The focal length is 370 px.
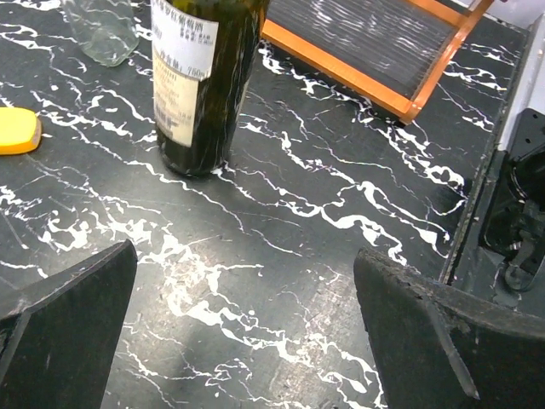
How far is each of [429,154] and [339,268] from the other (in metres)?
0.176

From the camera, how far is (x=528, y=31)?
1.759 feet

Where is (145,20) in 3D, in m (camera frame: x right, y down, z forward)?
(-0.153, -0.222, 0.433)

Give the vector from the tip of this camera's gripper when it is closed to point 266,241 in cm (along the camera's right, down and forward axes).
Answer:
(0.7, 1.6, 20.7)

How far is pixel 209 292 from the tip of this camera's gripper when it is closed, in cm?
19.5

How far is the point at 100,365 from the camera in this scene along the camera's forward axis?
0.112 meters

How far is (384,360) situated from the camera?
0.119 meters

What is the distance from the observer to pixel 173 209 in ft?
1.155

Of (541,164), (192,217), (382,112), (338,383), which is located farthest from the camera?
(382,112)

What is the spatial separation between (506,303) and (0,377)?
1.385 feet

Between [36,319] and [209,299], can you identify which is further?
[209,299]

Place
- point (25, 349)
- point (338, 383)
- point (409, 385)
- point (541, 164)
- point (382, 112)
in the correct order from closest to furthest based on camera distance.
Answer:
1. point (25, 349)
2. point (409, 385)
3. point (338, 383)
4. point (541, 164)
5. point (382, 112)

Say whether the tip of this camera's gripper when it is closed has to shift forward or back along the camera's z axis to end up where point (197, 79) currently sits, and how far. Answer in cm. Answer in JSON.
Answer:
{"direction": "forward", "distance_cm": 10.1}

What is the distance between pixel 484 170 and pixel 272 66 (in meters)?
0.269

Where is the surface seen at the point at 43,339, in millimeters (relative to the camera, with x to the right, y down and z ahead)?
(-53, 31, 80)

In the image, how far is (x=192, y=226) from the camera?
0.349 m

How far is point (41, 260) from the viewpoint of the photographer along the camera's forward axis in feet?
1.029

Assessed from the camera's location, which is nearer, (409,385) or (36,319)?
(36,319)

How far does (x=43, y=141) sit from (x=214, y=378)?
28.2cm

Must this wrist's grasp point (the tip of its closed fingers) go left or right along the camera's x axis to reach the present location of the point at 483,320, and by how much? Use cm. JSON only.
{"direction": "right", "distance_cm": 5.5}

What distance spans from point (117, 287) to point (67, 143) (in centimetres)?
29.2

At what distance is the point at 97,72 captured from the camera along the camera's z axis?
15.57 inches

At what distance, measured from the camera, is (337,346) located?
1.084 ft

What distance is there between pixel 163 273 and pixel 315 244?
0.147 m

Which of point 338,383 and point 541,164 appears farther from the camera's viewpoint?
point 541,164

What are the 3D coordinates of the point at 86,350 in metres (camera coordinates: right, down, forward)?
(-0.054, 0.042, 0.102)

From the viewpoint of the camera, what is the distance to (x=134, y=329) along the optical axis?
307 millimetres
